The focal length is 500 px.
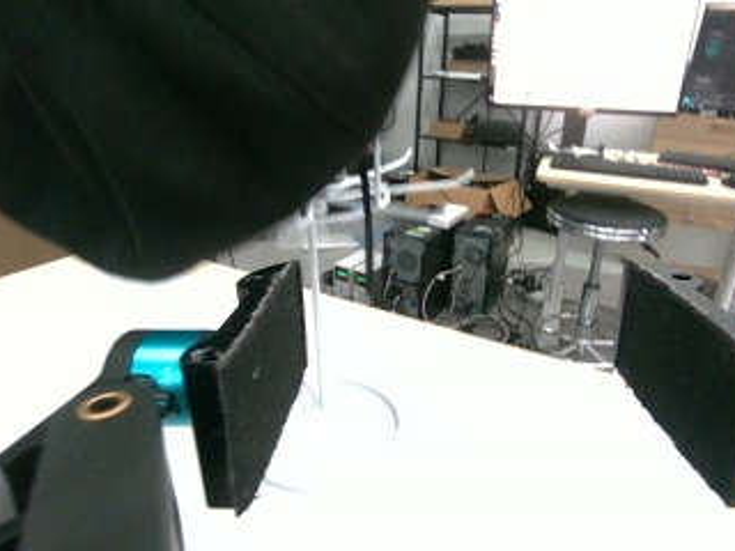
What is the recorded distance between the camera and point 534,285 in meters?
2.151

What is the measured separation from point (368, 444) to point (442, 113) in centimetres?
341.7

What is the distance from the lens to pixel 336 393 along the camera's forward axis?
18.38 inches

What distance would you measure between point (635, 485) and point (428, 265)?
1.462 m

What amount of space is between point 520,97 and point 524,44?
16.7cm

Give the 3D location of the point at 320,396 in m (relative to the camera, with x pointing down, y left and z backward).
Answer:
(0.104, 0.040, -0.438)

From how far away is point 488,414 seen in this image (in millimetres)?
440

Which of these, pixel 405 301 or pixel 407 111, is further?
pixel 407 111

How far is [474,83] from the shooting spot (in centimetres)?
331.0

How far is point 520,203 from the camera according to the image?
2.894 metres

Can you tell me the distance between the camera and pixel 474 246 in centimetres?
187.0

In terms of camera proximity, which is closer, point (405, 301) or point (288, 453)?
point (288, 453)

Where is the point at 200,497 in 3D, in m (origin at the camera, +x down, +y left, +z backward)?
(0.156, 0.116, -0.360)

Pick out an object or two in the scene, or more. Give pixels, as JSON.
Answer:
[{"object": "hat", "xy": [175, 115]}]

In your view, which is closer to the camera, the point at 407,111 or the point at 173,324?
the point at 173,324

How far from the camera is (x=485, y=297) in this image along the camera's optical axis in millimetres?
1933

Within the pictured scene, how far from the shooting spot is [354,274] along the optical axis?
200.9 cm

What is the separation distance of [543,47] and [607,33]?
0.648 ft
